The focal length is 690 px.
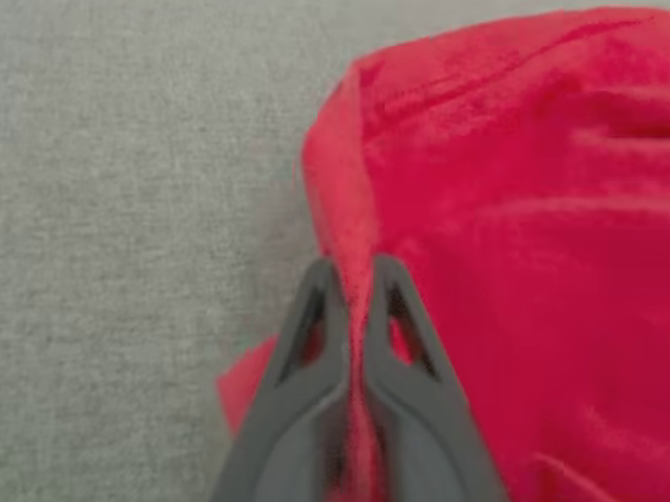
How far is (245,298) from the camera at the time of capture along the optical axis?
148 millimetres

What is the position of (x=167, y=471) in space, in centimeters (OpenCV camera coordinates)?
(-2.9, 3.8, 12.3)

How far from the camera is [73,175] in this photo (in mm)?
166

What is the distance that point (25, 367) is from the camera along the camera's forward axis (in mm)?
132

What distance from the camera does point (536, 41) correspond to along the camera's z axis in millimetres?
180

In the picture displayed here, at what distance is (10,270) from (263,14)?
0.421 ft

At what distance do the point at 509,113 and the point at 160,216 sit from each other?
0.088m

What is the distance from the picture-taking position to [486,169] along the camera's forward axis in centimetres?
16.3

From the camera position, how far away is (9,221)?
154mm

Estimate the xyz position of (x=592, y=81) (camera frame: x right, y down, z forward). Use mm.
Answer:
(67, -44, 178)

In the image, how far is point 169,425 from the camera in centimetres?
12.9

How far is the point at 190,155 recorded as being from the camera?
0.176m

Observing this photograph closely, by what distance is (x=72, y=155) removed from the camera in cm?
17.1

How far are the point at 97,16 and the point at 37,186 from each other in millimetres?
83

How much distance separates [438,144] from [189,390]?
3.07 inches

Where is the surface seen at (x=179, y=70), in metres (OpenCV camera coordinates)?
(-0.047, -0.053, 0.202)
